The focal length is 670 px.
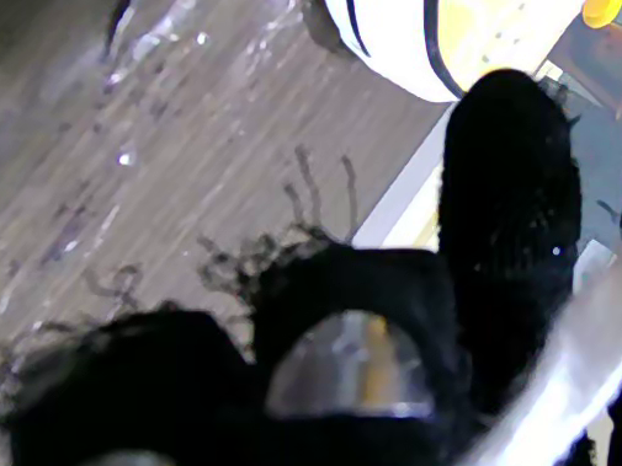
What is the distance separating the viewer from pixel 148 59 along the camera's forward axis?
13.6cm

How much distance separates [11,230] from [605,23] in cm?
44.5

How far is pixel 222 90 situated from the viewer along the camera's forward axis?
173 millimetres

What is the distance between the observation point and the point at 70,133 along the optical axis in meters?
0.132

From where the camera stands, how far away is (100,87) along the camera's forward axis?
12.9 centimetres

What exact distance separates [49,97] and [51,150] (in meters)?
0.014

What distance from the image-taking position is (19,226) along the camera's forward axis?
140 mm

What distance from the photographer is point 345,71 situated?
24.7cm

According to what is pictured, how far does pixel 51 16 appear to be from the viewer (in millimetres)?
107

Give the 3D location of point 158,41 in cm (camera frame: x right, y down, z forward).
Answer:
(-2.8, -3.7, 13.5)

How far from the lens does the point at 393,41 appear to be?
170 mm

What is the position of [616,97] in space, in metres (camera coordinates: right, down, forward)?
(0.221, -0.098, 0.453)

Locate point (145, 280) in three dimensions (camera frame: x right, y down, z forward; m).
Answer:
(-0.049, 0.015, 0.222)

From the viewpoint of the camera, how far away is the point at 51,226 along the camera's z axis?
150mm

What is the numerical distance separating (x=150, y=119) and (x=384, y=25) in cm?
6.0
